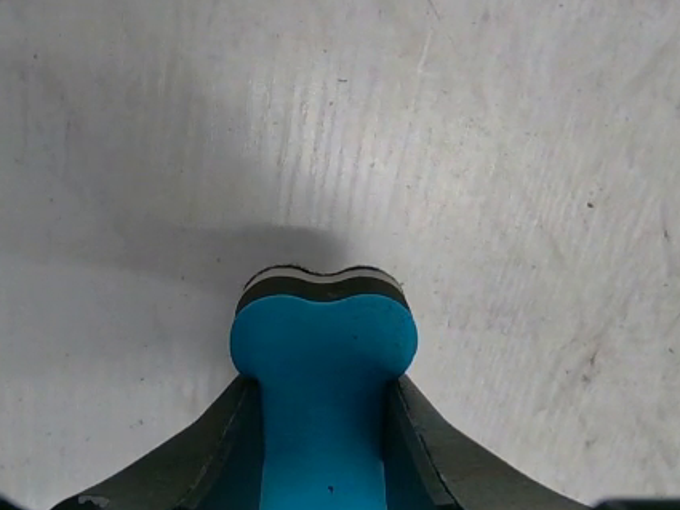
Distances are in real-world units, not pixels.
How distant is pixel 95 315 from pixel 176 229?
0.097 feet

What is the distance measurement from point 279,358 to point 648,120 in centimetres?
12.5

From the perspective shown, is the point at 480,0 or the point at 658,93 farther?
the point at 658,93

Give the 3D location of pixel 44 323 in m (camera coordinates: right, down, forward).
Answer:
(-0.072, 0.017, 0.151)

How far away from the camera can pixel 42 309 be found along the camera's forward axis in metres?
0.15

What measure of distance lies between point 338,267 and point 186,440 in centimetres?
7.8

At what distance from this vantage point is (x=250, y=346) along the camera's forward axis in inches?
5.11

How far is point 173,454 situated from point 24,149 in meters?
0.08

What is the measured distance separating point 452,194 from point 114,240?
0.285ft

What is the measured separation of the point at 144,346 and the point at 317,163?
6.4cm

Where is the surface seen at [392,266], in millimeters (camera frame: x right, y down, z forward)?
(14, 3, 171)

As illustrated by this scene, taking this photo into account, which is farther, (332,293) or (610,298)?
(610,298)

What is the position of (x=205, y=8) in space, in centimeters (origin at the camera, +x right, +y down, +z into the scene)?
(-2.9, -5.3, 14.1)

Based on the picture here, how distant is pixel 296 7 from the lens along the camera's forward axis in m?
0.15

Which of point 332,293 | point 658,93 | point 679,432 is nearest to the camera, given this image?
point 332,293

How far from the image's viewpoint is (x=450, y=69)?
0.16 meters

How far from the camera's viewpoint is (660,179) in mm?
186

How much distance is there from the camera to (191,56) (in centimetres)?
14.3

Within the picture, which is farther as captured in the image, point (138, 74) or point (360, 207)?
point (360, 207)

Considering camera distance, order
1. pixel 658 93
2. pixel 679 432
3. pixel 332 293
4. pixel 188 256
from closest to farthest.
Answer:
pixel 332 293 → pixel 188 256 → pixel 658 93 → pixel 679 432

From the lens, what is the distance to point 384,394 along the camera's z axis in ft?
0.44

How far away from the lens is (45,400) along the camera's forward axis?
156 millimetres

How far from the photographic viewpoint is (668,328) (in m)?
0.20
